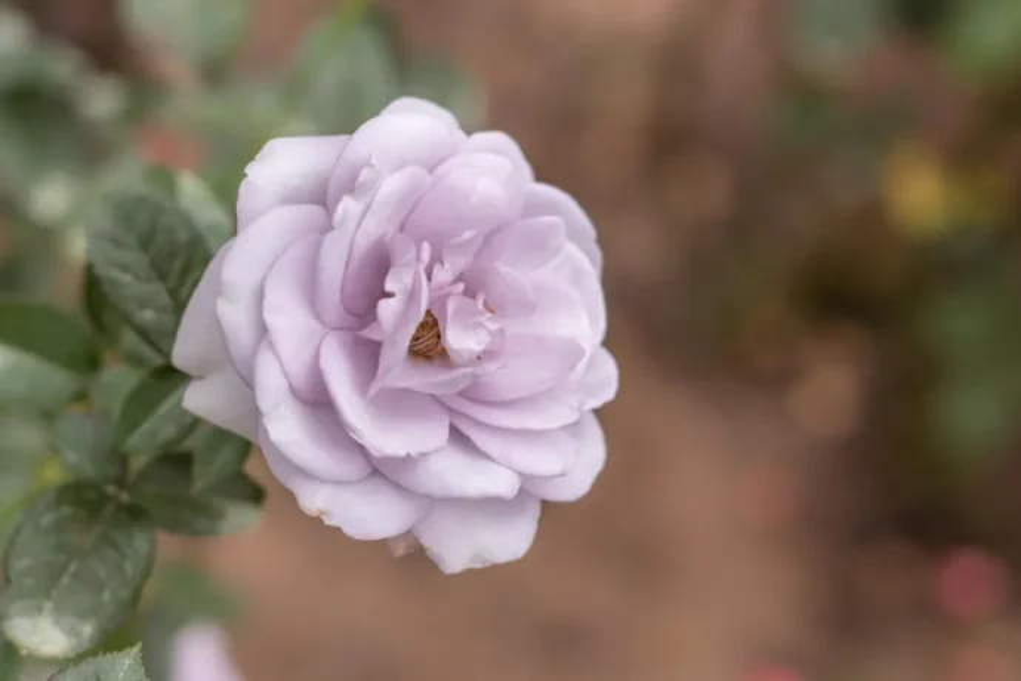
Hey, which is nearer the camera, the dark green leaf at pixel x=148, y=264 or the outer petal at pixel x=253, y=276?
outer petal

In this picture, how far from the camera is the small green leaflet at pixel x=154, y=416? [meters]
0.328

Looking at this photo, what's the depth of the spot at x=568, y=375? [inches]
12.3

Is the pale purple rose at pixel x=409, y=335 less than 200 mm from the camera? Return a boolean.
false

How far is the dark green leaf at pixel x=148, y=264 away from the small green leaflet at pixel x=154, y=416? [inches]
1.3

